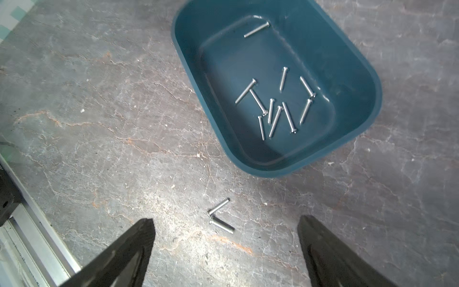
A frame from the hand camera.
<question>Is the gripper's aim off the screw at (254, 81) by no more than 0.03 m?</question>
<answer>No.</answer>
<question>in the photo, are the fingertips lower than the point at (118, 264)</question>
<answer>No.</answer>
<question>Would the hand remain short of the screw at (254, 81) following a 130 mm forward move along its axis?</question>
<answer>Yes.</answer>
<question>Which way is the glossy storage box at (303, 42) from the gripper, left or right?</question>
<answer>right</answer>
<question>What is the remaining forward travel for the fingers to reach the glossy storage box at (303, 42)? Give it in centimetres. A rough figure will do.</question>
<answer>19</answer>
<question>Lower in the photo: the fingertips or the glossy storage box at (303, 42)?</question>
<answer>The fingertips.</answer>
